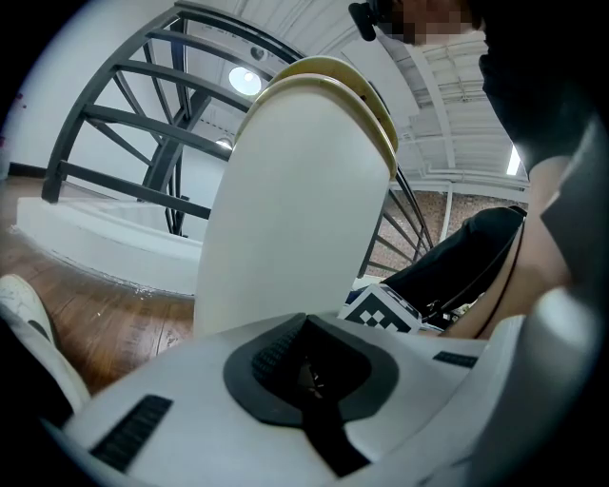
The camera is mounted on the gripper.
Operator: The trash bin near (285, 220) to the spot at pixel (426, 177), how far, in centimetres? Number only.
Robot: 593.8
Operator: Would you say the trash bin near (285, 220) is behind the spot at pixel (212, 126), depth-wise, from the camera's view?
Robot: No
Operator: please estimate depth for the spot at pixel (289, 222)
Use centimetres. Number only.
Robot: 11.7
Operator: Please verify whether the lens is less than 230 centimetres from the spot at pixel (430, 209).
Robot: No
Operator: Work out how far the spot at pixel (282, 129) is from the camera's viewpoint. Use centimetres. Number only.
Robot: 10.7
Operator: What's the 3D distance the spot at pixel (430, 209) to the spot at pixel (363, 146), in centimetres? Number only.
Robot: 560.7
